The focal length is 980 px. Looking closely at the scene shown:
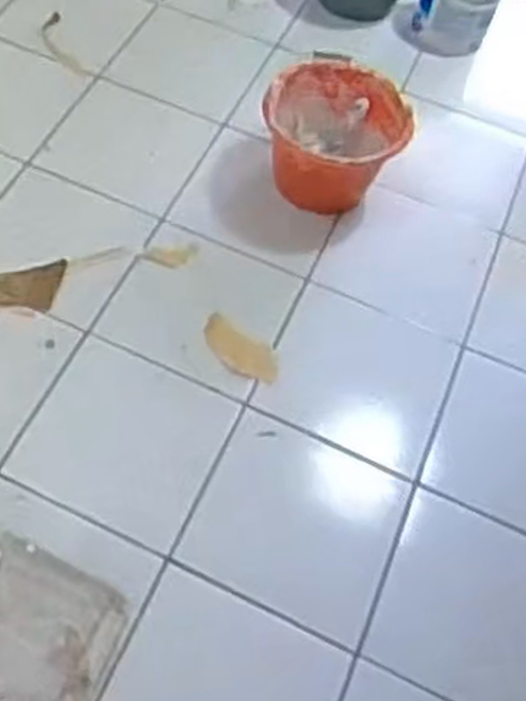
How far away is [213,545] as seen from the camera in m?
1.538

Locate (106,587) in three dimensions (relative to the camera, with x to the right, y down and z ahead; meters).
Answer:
(-0.231, 0.343, 1.464)

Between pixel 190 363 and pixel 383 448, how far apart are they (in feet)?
1.525

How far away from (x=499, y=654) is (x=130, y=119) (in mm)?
1183

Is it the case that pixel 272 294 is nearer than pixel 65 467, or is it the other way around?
pixel 65 467

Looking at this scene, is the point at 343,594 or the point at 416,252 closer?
the point at 343,594

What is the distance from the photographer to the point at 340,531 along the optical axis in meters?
1.588

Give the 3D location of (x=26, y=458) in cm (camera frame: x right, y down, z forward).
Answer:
(-37.5, 17.1, 155.4)

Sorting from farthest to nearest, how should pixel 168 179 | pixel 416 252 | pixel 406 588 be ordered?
pixel 416 252 → pixel 168 179 → pixel 406 588

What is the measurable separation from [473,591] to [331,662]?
30.9 cm

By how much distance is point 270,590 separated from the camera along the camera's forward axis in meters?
1.523

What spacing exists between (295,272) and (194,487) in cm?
45.4

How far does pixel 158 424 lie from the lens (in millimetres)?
1624

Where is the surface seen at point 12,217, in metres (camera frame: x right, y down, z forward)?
(-0.471, -0.249, 1.796)

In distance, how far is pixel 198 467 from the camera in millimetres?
1587

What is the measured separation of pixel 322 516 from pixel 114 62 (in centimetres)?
107.2

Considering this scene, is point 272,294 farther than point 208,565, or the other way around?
point 272,294

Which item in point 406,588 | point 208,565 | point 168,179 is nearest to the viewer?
point 208,565

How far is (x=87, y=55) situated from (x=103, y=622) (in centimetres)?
120.4

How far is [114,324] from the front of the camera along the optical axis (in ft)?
5.574

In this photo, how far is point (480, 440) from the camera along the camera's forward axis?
179.4cm

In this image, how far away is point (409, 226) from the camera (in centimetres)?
222.8

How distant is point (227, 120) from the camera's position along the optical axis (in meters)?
1.995
